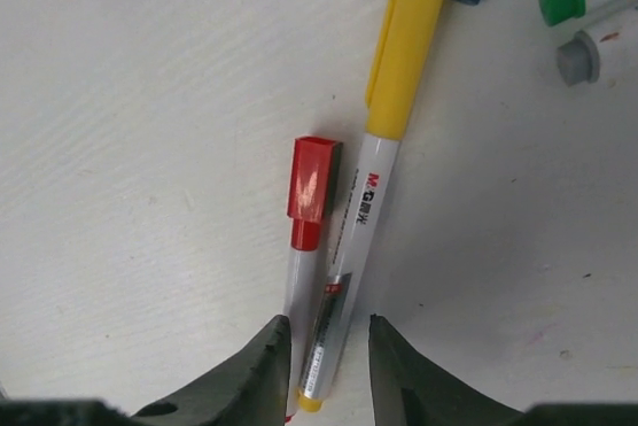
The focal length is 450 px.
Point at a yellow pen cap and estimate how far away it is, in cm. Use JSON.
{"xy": [410, 18], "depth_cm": 11.1}
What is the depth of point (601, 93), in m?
0.113
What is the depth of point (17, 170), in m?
0.173
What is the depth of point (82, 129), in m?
0.159
